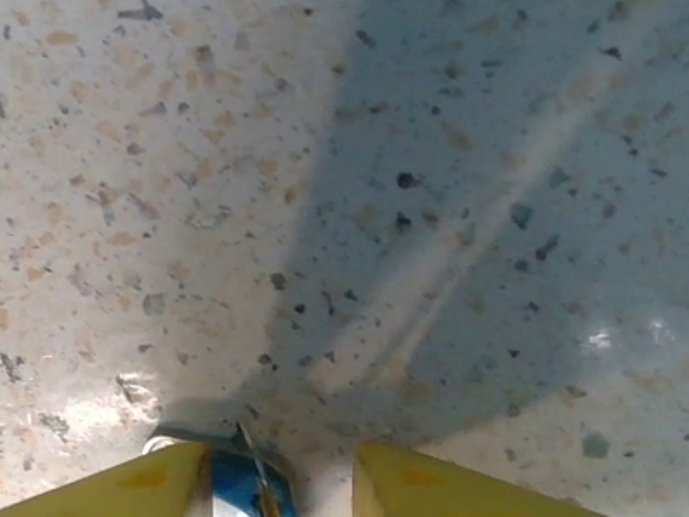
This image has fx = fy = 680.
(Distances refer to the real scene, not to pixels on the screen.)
How far are the point at (535, 292) and the point at (417, 497) from each other?

3 centimeters

Please report the distance between the lens and the point at (417, 497).

8 centimeters

How far does the point at (18, 294) lie from the point of view of this shot?

9 centimeters

depth of the point at (266, 287)

9 centimeters

Can you measure the point at (639, 320) to the point at (467, 198)?

3 centimeters

So how far is the point at (266, 287) from the point at (18, 294)?

4 centimeters

Where along the depth axis is the point at (467, 198), counting from the camera?

8 centimeters

